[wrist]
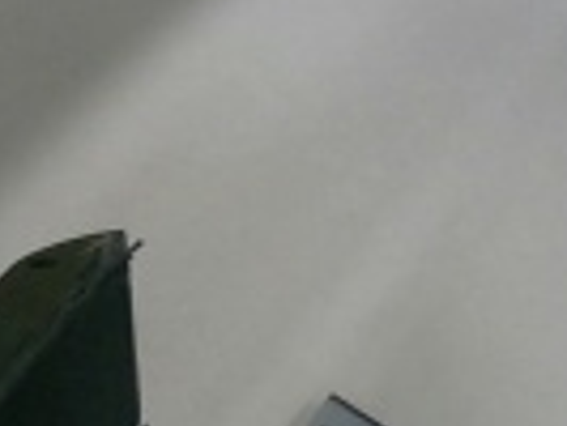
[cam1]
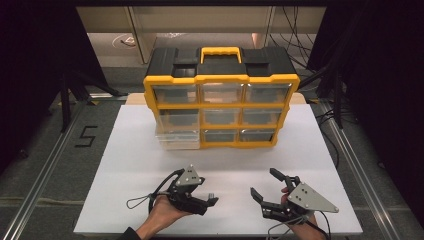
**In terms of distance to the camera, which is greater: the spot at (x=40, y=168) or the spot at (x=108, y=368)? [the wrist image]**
the spot at (x=40, y=168)

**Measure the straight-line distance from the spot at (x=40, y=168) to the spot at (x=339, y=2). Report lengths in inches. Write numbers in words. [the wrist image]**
three inches

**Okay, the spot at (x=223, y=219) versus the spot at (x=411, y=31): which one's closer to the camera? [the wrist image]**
the spot at (x=223, y=219)

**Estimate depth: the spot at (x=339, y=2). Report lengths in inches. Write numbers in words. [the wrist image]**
nine inches

